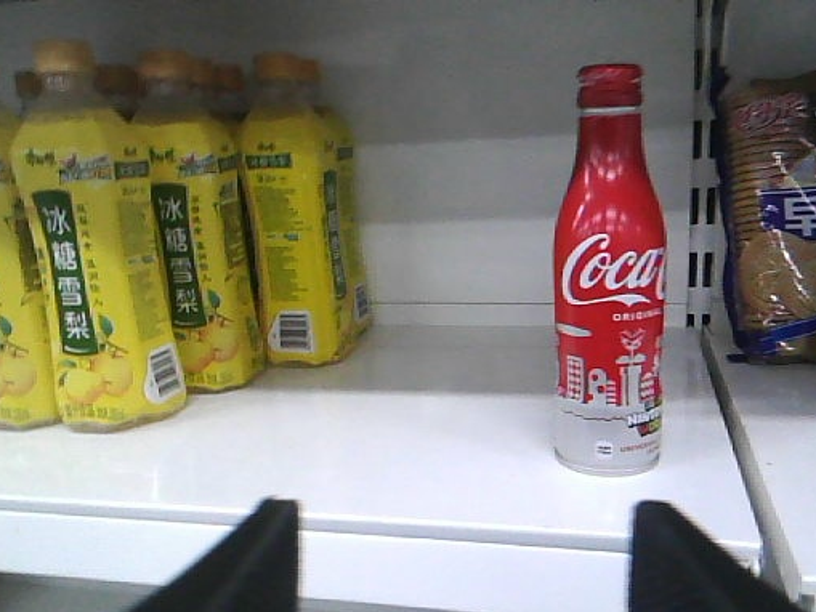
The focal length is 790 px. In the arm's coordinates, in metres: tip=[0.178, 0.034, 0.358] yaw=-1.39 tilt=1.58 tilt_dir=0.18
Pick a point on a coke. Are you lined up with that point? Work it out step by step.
Coke: pixel (608, 273)
Going straight down, the gripper lands: below the picture
Gap right in the picture ≈ 0.063 m
Gap up in the picture ≈ 0.239 m
Picture right, in the arm's axes = (cos(yaw), sin(yaw)) = (cos(-1.39), sin(-1.39)) = (0.180, -0.984)
Picture up, in the arm's axes = (-sin(yaw), cos(yaw)) = (0.984, 0.180)
Move = gap right × picture right + gap up × picture up = 0.063 × (0.180, -0.984) + 0.239 × (0.984, 0.180) = (0.247, -0.019) m
Goal = tip + move = (0.178, 0.034) + (0.247, -0.019) = (0.425, 0.015) m
Length of the move = √(0.247² + (-0.019)²) = 0.248 m
Lined up (within 0.02 m)? 0.248 ≥ 0.02, so no
